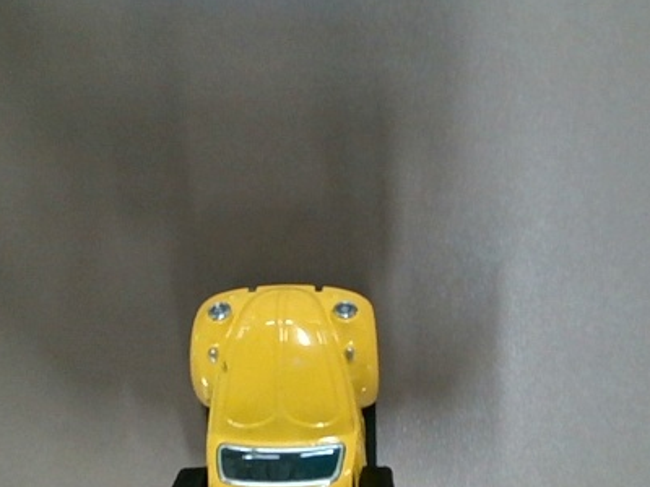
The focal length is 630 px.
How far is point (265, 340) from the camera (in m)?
0.140
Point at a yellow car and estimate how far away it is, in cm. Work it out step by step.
Location: (281, 354)
Edges: (208, 470), (358, 470)
Size in the image = 358 - 208 = 150 px
True size ~ 3.2 cm
Distance = focal length * true size / size in the image = 630 * 3.2 / 150 = 13.4 cm
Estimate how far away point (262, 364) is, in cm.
13.9
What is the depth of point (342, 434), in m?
0.136
